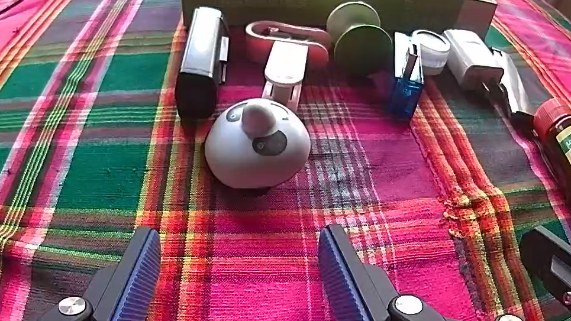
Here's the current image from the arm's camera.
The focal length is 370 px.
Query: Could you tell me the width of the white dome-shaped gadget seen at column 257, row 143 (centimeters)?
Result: about 4.0 centimeters
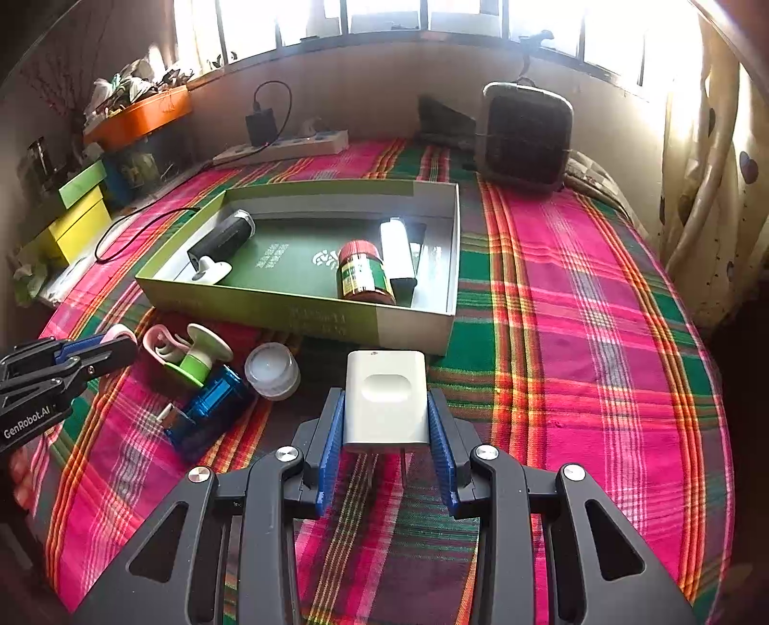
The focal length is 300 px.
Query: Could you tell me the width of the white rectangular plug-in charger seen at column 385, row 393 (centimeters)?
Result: about 3.1 centimeters
